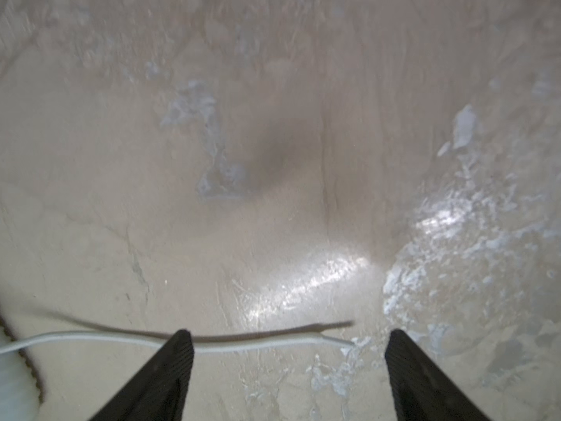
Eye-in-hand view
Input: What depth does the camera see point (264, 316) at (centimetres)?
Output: Roughly 15.8 centimetres.
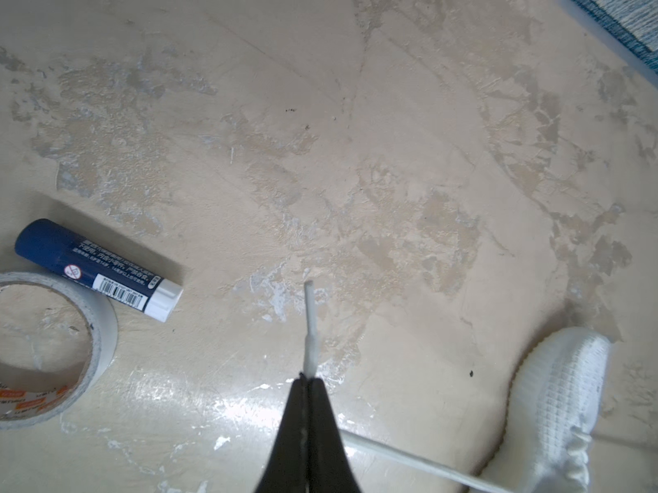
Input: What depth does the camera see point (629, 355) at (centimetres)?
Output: Roughly 35.9 centimetres.
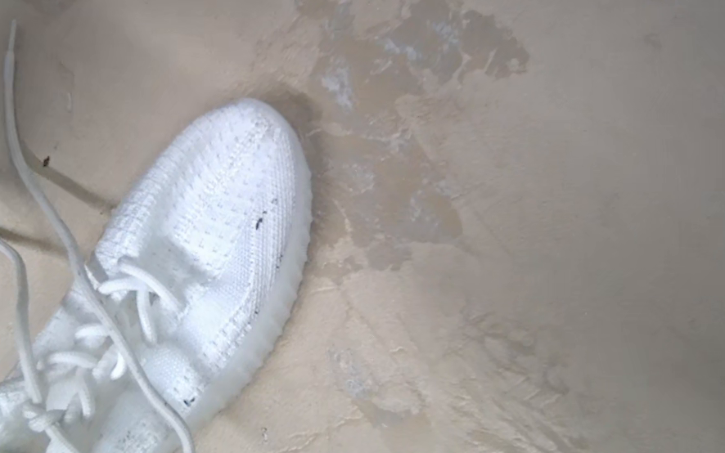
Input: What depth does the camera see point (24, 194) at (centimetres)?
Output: Roughly 25.7 centimetres.
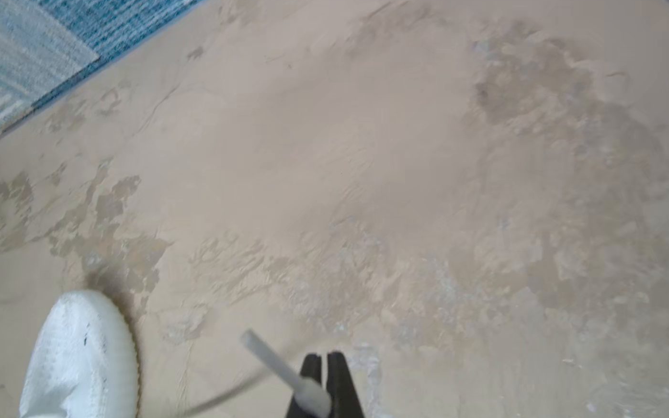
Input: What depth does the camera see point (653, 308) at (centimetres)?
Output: Roughly 20.0 centimetres.
